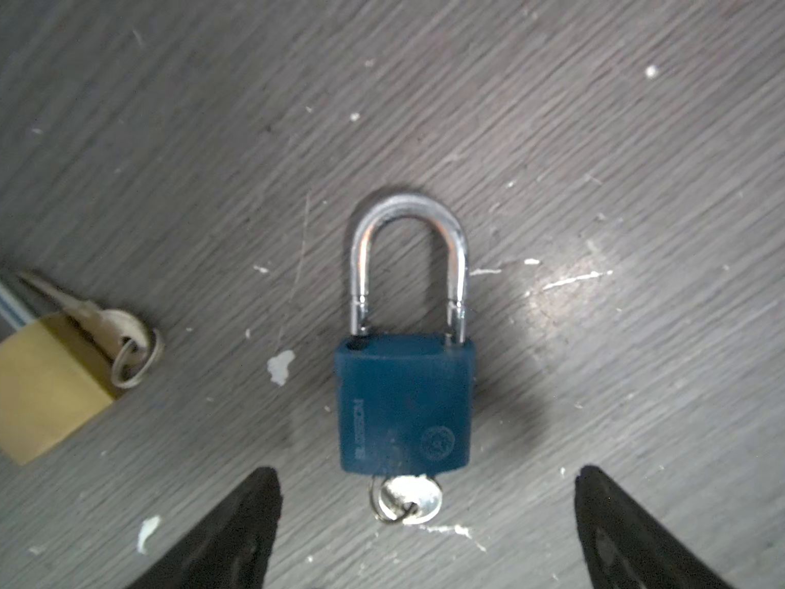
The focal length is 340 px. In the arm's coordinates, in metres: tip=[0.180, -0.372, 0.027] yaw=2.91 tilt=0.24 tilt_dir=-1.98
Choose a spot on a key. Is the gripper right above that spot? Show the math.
Key: at (411, 499)
Where the gripper would land: (420, 483)
Error right in the picture ≈ -0.002 m
Error up in the picture ≈ -0.019 m
Picture right, in the arm's axes = (cos(yaw), sin(yaw)) = (cos(2.91), sin(2.91)) = (-0.973, 0.230)
Picture up, in the arm's axes = (-sin(yaw), cos(yaw)) = (-0.230, -0.973)
Move = error right × picture right + error up × picture up = -0.002 × (-0.973, 0.230) + (-0.019) × (-0.230, -0.973) = (0.006, 0.018) m
New position = tip + move = (0.180, -0.372) + (0.006, 0.018) = (0.186, -0.354) m
Distance to move = √(0.006² + 0.018²) = 0.019 m
Lined up (within 0.02 m)? 0.019 < 0.02, so yes
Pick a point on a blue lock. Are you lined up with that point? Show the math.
Blue lock: at (404, 407)
Where the gripper would land: (420, 483)
Error right in the picture ≈ -0.003 m
Error up in the picture ≈ 0.022 m
Picture right, in the arm's axes = (cos(yaw), sin(yaw)) = (cos(2.91), sin(2.91)) = (-0.973, 0.230)
Picture up, in the arm's axes = (-sin(yaw), cos(yaw)) = (-0.230, -0.973)
Move = error right × picture right + error up × picture up = -0.003 × (-0.973, 0.230) + 0.022 × (-0.230, -0.973) = (-0.002, -0.022) m
New position = tip + move = (0.180, -0.372) + (-0.002, -0.022) = (0.178, -0.394) m
Distance to move = √((-0.002)² + (-0.022)²) = 0.022 m
Lined up (within 0.02 m)? 0.022 ≥ 0.02, so no
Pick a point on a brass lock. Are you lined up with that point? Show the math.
Brass lock: at (31, 387)
Where the gripper would land: (420, 483)
Error right in the picture ≈ -0.101 m
Error up in the picture ≈ 0.028 m
Picture right, in the arm's axes = (cos(yaw), sin(yaw)) = (cos(2.91), sin(2.91)) = (-0.973, 0.230)
Picture up, in the arm's axes = (-sin(yaw), cos(yaw)) = (-0.230, -0.973)
Move = error right × picture right + error up × picture up = -0.101 × (-0.973, 0.230) + 0.028 × (-0.230, -0.973) = (0.092, -0.050) m
New position = tip + move = (0.180, -0.372) + (0.092, -0.050) = (0.272, -0.422) m
Distance to move = √(0.092² + (-0.050)²) = 0.105 m
Lined up (within 0.02 m)? 0.105 ≥ 0.02, so no
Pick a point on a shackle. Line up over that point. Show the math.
Shackle: at (408, 212)
Where the gripper would land: (420, 483)
Error right in the picture ≈ -0.002 m
Error up in the picture ≈ 0.069 m
Picture right, in the arm's axes = (cos(yaw), sin(yaw)) = (cos(2.91), sin(2.91)) = (-0.973, 0.230)
Picture up, in the arm's axes = (-sin(yaw), cos(yaw)) = (-0.230, -0.973)
Move = error right × picture right + error up × picture up = -0.002 × (-0.973, 0.230) + 0.069 × (-0.230, -0.973) = (-0.014, -0.068) m
New position = tip + move = (0.180, -0.372) + (-0.014, -0.068) = (0.166, -0.440) m
Distance to move = √((-0.014)² + (-0.068)²) = 0.069 m
Lined up before moving (within 0.02 m)? 0.069 ≥ 0.02, so no
